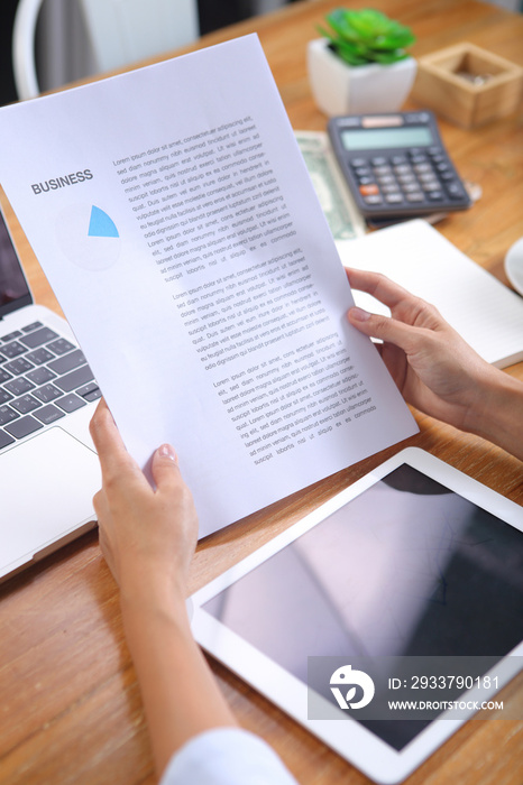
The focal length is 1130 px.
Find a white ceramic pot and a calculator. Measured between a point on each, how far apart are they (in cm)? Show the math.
White ceramic pot: at (357, 82), depth ≈ 121.3 cm
Calculator: at (396, 165), depth ≈ 115.0 cm
Difference in the image plane ≈ 10.8 cm
Depth difference = 121.3 − 115.0 = 6.3 cm
Straight-line distance = √(difference in the image plane² + depth difference²) = √(10.8² + 6.3²) = 12.5 cm
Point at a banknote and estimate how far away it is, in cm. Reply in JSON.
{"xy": [330, 185], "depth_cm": 116.0}
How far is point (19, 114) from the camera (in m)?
0.819
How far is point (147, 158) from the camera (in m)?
0.850
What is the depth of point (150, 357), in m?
0.842
